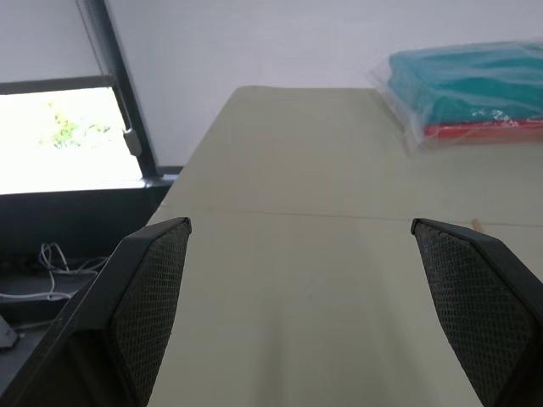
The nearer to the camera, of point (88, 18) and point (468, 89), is point (468, 89).
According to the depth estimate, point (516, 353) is 60 millimeters from the camera.
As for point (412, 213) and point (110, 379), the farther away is point (412, 213).
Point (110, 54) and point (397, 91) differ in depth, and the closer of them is point (397, 91).
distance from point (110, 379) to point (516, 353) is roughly 74 millimeters
